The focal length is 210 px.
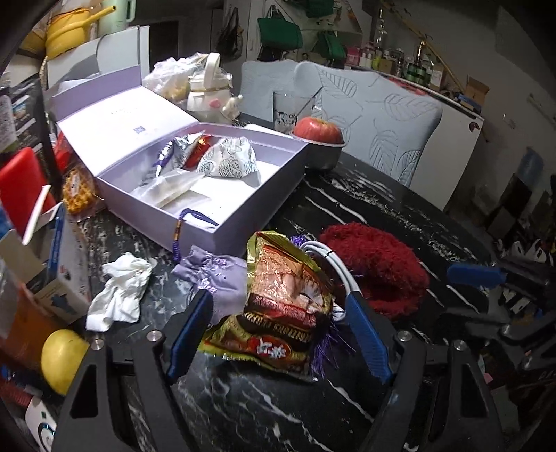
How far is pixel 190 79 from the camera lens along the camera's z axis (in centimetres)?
31.9

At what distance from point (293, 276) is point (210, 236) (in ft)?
0.222

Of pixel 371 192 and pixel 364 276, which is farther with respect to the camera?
pixel 371 192

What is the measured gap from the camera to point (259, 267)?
0.419ft

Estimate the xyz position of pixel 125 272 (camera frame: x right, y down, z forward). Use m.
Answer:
(-0.138, 0.033, 0.157)

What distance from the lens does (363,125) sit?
0.492 metres

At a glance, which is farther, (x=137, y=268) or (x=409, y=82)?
(x=409, y=82)

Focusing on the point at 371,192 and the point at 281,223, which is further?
the point at 371,192

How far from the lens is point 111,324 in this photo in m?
0.135

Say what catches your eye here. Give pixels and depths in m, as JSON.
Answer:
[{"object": "lavender box", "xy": [250, 212], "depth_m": 0.194}, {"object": "snack packet", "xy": [285, 296], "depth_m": 0.117}]

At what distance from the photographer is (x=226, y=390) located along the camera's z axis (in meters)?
0.121

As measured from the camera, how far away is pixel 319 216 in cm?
26.2

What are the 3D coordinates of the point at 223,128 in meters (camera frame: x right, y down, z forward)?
(-0.093, -0.187, 0.334)

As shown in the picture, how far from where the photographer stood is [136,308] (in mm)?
149

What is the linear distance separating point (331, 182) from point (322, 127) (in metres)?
0.089

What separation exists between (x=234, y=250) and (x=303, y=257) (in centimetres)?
7.5

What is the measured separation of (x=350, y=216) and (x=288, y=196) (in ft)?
0.284

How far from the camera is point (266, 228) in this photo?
23.9 cm
